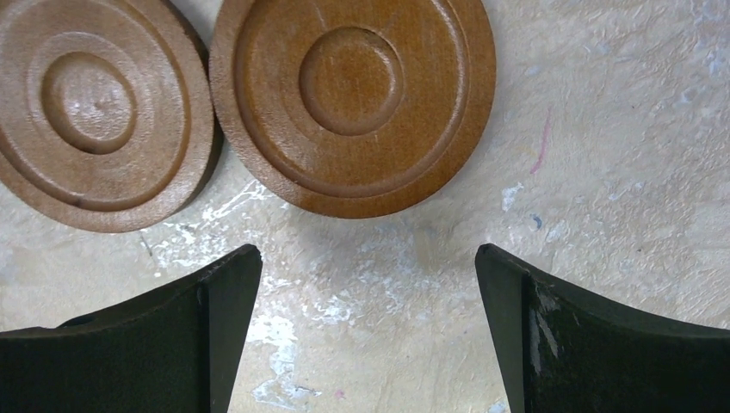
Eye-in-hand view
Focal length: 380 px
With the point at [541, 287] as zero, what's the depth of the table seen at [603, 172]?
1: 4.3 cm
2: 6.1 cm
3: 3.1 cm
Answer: 2
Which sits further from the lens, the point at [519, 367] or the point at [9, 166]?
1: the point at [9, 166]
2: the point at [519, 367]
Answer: 1
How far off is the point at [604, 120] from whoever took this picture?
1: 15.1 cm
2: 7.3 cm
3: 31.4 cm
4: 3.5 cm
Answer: 1
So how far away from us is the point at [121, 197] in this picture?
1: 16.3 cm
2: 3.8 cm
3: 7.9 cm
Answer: 1
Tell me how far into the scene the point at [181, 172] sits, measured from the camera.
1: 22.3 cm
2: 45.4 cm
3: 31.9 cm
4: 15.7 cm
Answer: 4
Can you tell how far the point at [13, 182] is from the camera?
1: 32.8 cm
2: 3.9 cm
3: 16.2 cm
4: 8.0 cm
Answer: 3
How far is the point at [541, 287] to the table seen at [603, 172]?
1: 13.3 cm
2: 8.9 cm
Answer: 2
